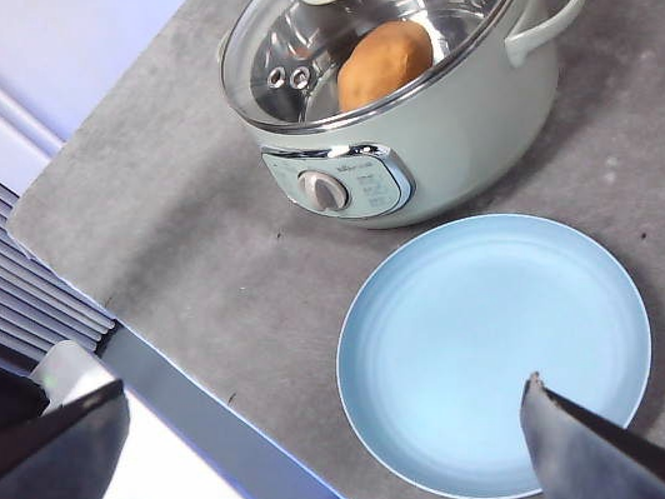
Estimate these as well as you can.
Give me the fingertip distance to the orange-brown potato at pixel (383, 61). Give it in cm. About 35.8 cm.
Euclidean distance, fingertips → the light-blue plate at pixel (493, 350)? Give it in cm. About 27.3 cm.
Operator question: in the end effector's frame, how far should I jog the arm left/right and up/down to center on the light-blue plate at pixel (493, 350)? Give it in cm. 11.3 cm right and 10.7 cm down.
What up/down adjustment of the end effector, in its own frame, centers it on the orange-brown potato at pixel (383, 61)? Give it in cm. 7.6 cm up.
